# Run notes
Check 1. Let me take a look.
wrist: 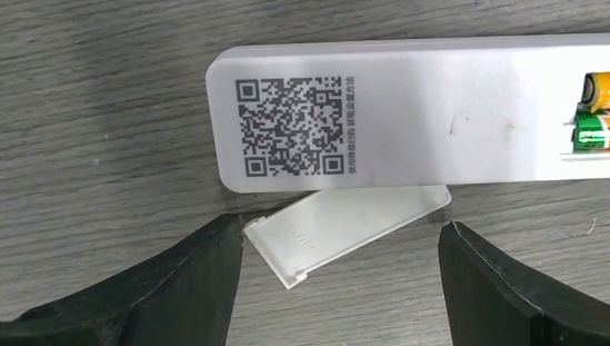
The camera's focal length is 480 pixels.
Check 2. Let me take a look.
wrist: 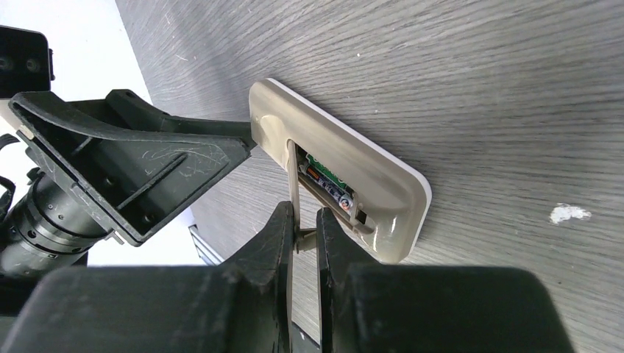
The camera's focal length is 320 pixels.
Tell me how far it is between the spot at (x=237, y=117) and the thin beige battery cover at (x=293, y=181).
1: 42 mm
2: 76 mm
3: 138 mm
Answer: 3
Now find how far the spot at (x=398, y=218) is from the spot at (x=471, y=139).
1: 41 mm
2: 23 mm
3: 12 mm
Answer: 1
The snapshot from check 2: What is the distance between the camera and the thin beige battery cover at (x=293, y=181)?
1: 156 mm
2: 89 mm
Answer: 1
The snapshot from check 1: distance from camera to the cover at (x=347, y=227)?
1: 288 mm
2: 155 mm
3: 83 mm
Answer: 2
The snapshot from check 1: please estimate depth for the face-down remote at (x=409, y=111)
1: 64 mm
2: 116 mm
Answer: 2
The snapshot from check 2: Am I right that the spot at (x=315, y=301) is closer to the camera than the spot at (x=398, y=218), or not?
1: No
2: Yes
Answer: 1
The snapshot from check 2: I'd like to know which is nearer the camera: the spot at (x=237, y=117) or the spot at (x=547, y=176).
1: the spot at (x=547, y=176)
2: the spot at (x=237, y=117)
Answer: 1
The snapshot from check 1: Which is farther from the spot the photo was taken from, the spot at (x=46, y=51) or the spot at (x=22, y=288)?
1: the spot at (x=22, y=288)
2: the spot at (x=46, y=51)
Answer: 1
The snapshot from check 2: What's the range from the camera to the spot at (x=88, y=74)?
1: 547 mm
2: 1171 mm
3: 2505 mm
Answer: 1
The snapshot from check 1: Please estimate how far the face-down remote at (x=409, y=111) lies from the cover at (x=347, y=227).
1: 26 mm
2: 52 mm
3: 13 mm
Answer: 2
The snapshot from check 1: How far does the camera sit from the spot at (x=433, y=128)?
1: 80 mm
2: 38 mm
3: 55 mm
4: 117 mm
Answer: 4
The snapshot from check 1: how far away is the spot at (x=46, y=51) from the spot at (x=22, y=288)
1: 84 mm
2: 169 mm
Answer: 1
